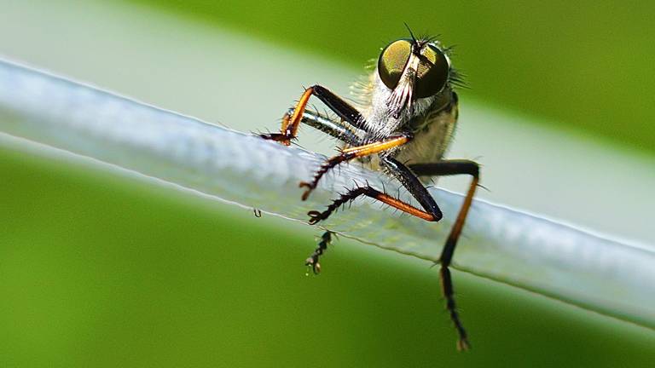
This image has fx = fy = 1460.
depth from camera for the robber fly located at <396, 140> around 0.068 metres
